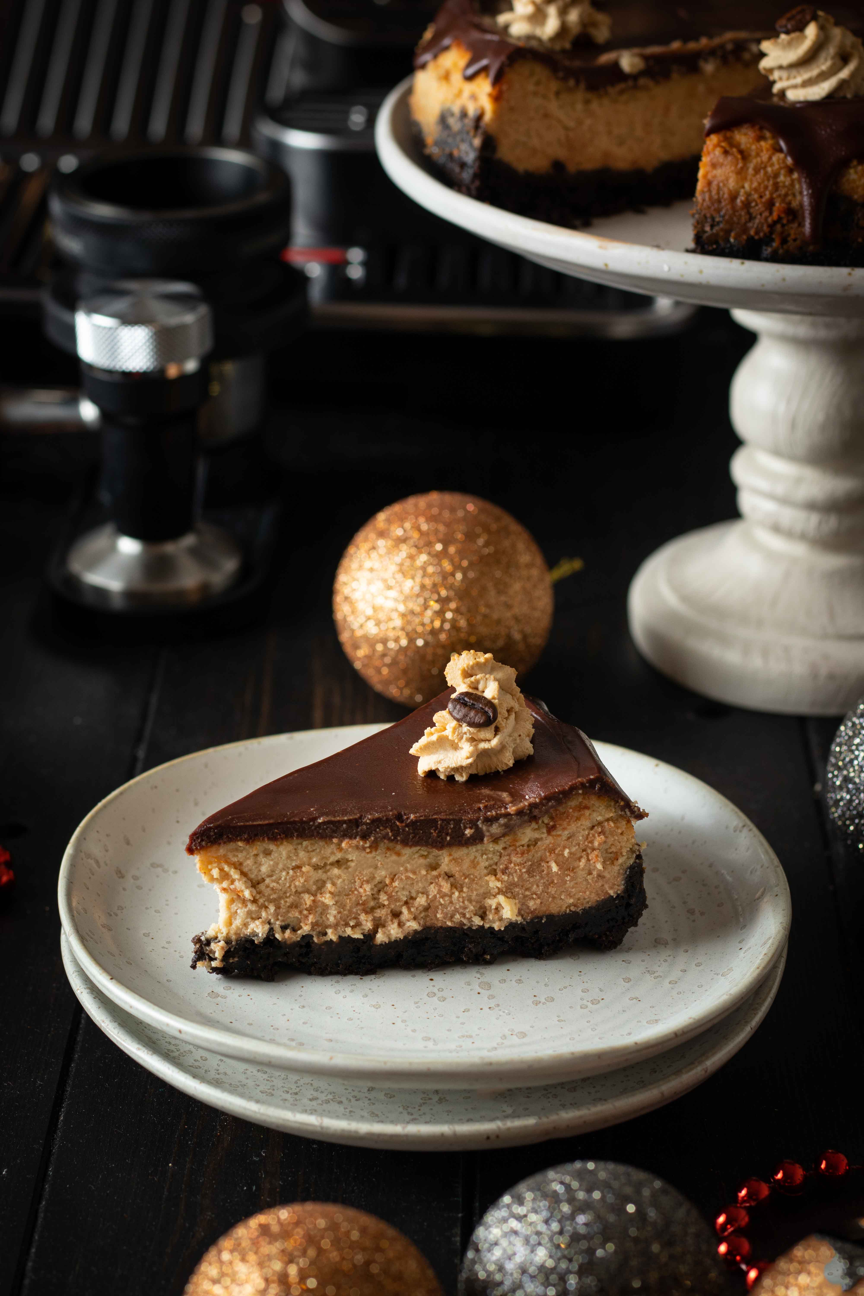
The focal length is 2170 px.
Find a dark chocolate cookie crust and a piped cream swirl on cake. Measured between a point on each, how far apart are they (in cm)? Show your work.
Dark chocolate cookie crust: pixel (437, 941), depth: about 53.0 cm
Piped cream swirl on cake: pixel (477, 721), depth: about 52.3 cm
Gap in the image plane: about 5.5 cm
Depth gap = 53.0 - 52.3 = 0.7 cm
Straight-line distance = sqrt(gap in the image plane^2 + depth gap^2) = sqrt(5.5^2 + 0.7^2) = 5.5 cm
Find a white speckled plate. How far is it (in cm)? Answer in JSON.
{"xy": [443, 1004], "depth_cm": 51.3}
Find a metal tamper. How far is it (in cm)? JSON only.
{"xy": [149, 450], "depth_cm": 69.0}
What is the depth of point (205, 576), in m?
0.71
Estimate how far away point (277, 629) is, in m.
0.71
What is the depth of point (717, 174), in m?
0.60
